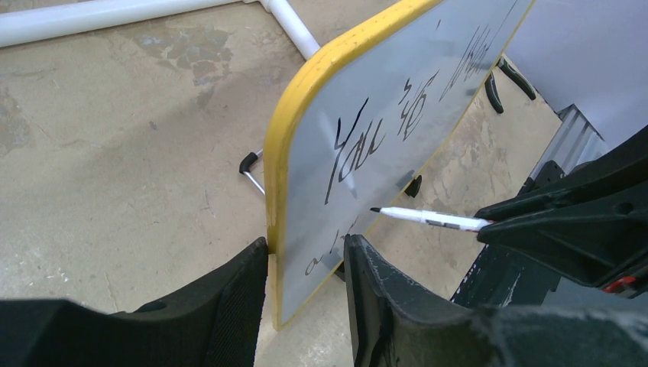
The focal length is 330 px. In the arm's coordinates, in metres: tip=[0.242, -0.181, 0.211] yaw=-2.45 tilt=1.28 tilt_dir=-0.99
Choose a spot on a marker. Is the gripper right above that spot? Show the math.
Marker: at (458, 222)
Where the gripper would land: (301, 247)
Offset right in the picture ≈ 0.118 m
Offset up in the picture ≈ 0.033 m
Picture right, in the arm's axes = (cos(yaw), sin(yaw)) = (cos(-2.45), sin(-2.45)) = (-0.770, -0.638)
Picture up, in the arm's axes = (-sin(yaw), cos(yaw)) = (0.638, -0.770)
Move = offset right · picture right + offset up · picture up = 0.118 · (-0.770, -0.638) + 0.033 · (0.638, -0.770) = (-0.070, -0.101) m
New position = tip + move = (0.242, -0.181) + (-0.070, -0.101) = (0.172, -0.282) m
Length of the move = √((-0.070)² + (-0.101)²) = 0.123 m
Lined up (within 0.02 m)? 0.123 ≥ 0.02, so no
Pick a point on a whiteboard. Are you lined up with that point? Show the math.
Whiteboard: at (374, 102)
Where the gripper would land: (301, 247)
Offset right in the picture ≈ 0.009 m
Offset up in the picture ≈ 0.043 m
Picture right, in the arm's axes = (cos(yaw), sin(yaw)) = (cos(-2.45), sin(-2.45)) = (-0.770, -0.638)
Picture up, in the arm's axes = (-sin(yaw), cos(yaw)) = (0.638, -0.770)
Move = offset right · picture right + offset up · picture up = 0.009 · (-0.770, -0.638) + 0.043 · (0.638, -0.770) = (0.021, -0.039) m
New position = tip + move = (0.242, -0.181) + (0.021, -0.039) = (0.263, -0.220) m
Length of the move = √(0.021² + (-0.039)²) = 0.044 m
Lined up (within 0.02 m)? 0.044 ≥ 0.02, so no
